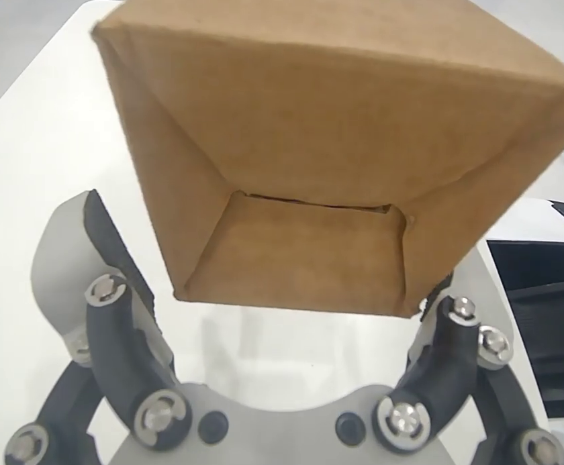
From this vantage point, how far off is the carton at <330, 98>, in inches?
The carton at <330, 98> sits 2.0 in from the camera.

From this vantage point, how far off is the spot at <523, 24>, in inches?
The spot at <523, 24> sits 74.1 in from the camera.

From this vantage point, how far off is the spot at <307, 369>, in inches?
The spot at <307, 369> sits 10.5 in from the camera.

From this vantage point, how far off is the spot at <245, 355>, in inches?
The spot at <245, 355> sits 10.5 in from the camera.

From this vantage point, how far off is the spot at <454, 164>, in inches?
The spot at <454, 164> sits 2.4 in from the camera.

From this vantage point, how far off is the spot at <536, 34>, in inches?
The spot at <536, 34> sits 72.0 in from the camera.

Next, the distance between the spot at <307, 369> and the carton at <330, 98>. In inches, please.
The direct distance between the spot at <307, 369> and the carton at <330, 98> works out to 10.0 in.

